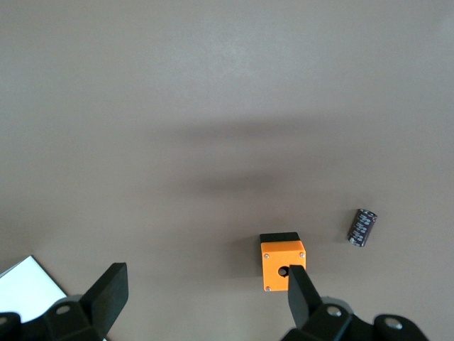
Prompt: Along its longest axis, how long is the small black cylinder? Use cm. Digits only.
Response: 6.7

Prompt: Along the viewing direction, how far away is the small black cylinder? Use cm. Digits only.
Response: 48.0

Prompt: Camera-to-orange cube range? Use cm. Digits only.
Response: 46.0

